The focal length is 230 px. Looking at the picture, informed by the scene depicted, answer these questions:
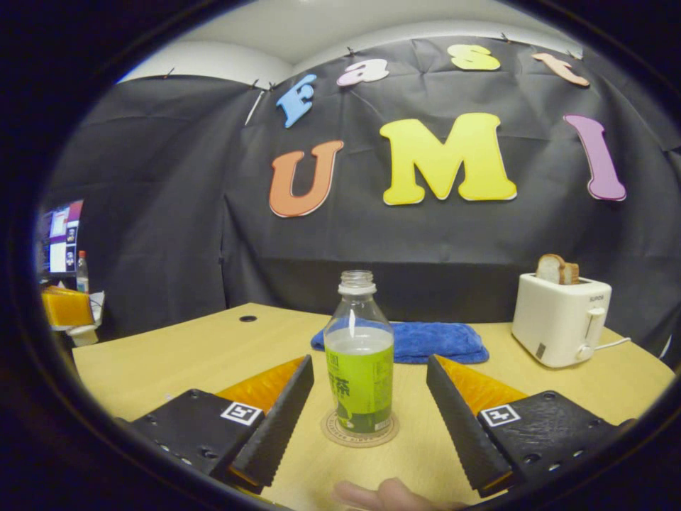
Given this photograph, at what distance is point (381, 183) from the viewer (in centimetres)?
66.0

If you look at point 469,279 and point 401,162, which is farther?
point 401,162

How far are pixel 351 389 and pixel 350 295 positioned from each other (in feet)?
0.320

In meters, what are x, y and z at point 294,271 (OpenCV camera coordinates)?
(-0.178, 0.067, 0.853)

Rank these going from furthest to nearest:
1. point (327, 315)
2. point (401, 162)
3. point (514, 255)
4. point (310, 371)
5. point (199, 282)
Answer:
point (199, 282) → point (327, 315) → point (401, 162) → point (514, 255) → point (310, 371)

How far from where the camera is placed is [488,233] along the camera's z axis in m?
0.477

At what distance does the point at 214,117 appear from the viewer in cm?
104.8

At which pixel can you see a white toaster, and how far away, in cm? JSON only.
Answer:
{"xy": [560, 319], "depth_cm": 21.6}

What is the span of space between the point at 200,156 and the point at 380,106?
104.3cm

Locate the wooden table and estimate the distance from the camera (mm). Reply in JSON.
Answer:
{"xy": [216, 355], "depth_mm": 424}

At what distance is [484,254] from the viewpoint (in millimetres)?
484

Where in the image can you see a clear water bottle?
[359,355]

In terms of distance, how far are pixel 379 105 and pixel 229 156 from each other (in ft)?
3.221

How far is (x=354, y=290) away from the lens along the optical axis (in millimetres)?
185

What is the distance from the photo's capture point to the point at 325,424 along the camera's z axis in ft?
0.753

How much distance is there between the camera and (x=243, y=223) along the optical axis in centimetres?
105.4

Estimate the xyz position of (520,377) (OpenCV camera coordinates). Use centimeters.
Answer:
(28.7, 23.3, 23.3)

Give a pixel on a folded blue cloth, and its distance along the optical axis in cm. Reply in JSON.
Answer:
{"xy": [429, 339], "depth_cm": 40.6}

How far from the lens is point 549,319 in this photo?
0.248m

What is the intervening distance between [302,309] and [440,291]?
51.9 cm

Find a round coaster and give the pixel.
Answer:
(360,440)

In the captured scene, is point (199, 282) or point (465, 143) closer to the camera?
point (465, 143)
